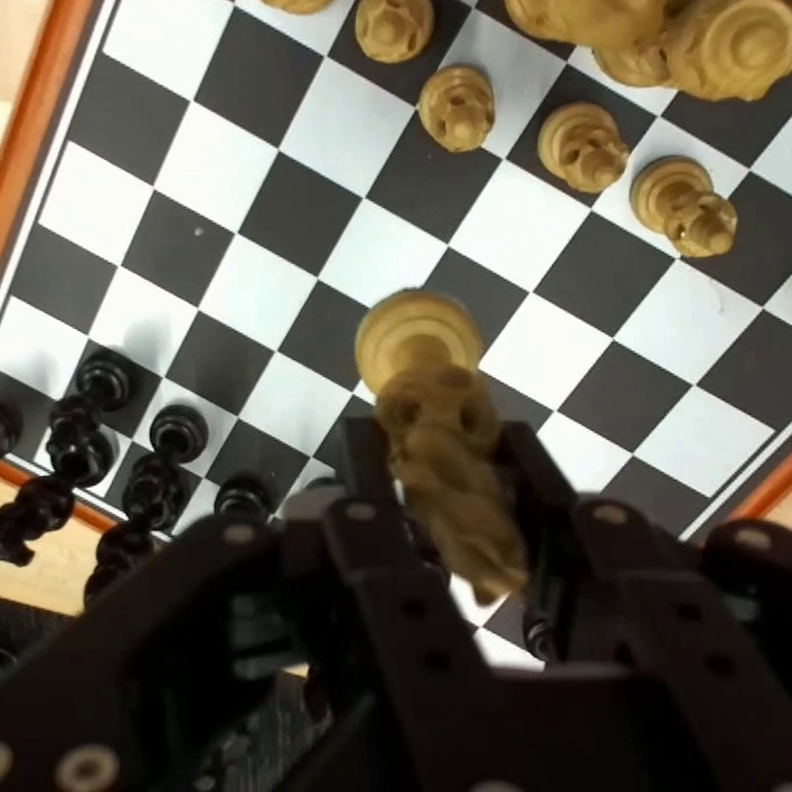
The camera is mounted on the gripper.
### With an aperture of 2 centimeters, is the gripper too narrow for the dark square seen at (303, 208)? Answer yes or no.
Yes

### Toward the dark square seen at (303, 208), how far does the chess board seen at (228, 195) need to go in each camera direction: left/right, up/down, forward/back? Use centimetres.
Right: 3.1 centimeters; down: 0.6 centimeters; back: 0.3 centimeters

